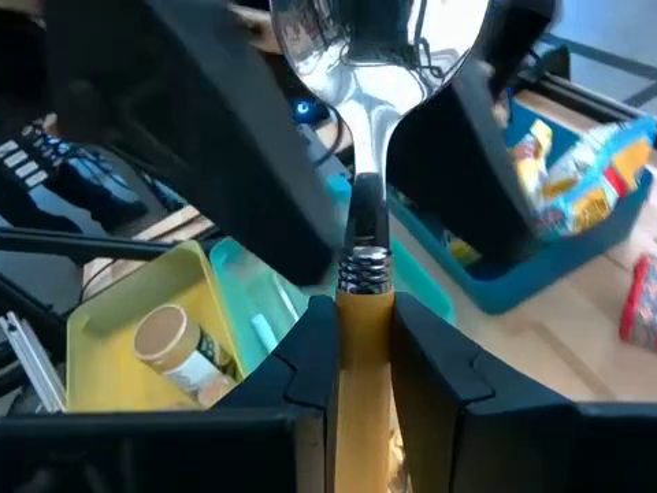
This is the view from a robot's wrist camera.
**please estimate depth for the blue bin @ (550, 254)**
0.38 meters

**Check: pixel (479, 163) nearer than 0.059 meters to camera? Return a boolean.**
false

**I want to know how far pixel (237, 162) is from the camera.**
0.07 meters

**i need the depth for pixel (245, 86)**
0.08 meters

